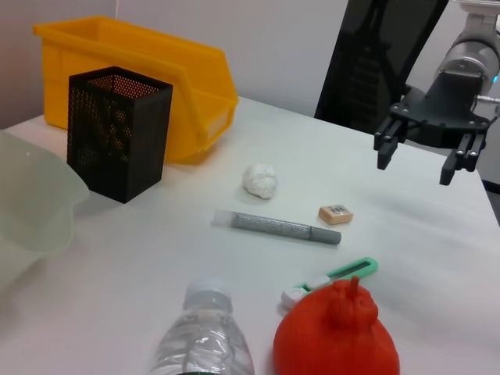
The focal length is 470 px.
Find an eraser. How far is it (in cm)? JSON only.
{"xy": [336, 214], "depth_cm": 51.4}
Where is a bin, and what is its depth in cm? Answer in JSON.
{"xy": [86, 44], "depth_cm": 52.0}
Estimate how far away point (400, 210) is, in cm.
58.6
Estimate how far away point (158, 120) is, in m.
0.472
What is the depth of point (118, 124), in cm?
43.4
